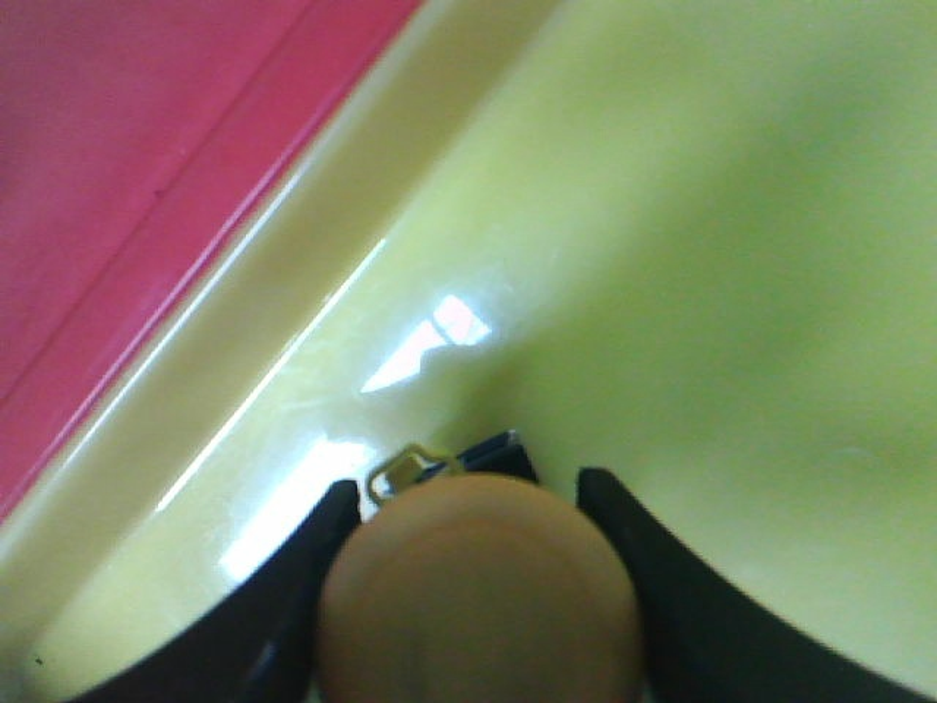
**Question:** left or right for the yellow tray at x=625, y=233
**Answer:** right

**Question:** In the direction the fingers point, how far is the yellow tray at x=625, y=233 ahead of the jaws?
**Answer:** 5 centimeters

